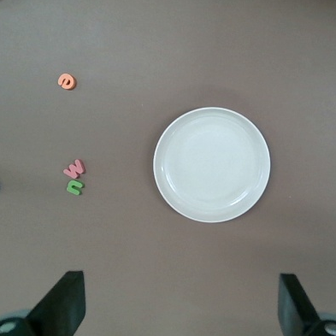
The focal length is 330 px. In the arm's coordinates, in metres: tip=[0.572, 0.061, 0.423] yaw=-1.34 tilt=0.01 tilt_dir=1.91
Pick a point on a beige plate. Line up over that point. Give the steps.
Beige plate: pixel (212, 164)
Spot straight below the gripper: (200, 166)
Offset right in the image ≈ 0.021 m
Offset up in the image ≈ 0.003 m
Image right, in the arm's axes = (cos(yaw), sin(yaw)) = (cos(-1.34), sin(-1.34)) = (0.229, -0.973)
Image up, in the arm's axes = (-sin(yaw), cos(yaw)) = (0.973, 0.229)
Move = offset right · image right + offset up · image up = 0.021 · (0.229, -0.973) + 0.003 · (0.973, 0.229) = (0.008, -0.020) m
Goal = tip + move = (0.572, 0.061) + (0.008, -0.020) = (0.580, 0.041) m
Length of the move = √(0.008² + (-0.020)²) = 0.022 m
Already lined up (within 0.02 m)? 0.022 ≥ 0.02, so no
